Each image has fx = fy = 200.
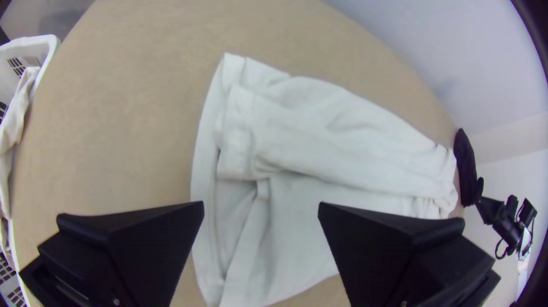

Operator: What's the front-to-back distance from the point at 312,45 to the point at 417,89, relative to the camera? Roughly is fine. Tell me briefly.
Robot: 11 cm farther.
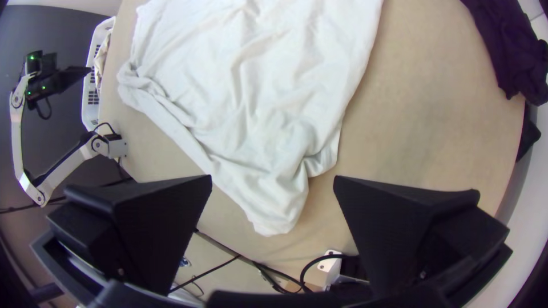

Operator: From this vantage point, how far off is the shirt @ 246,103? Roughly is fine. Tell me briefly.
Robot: Maybe 30 cm.
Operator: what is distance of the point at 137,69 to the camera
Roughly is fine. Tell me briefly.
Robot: Looks like 42 cm.
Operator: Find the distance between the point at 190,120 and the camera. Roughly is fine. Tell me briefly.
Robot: Maybe 35 cm.
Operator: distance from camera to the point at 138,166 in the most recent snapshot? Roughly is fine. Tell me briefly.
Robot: 45 cm or so.
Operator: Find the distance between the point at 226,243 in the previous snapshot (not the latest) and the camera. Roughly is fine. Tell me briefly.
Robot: Around 17 cm.
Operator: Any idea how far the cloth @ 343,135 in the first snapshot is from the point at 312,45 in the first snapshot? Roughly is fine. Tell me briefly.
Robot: Roughly 14 cm.
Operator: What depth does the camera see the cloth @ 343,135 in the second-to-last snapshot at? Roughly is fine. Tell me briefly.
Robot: Depth: 23 cm.
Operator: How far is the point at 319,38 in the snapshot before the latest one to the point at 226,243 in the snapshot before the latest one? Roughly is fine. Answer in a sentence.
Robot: I'd say 30 cm.
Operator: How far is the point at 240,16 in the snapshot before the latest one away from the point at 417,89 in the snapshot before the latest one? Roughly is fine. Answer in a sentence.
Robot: It's about 45 cm.
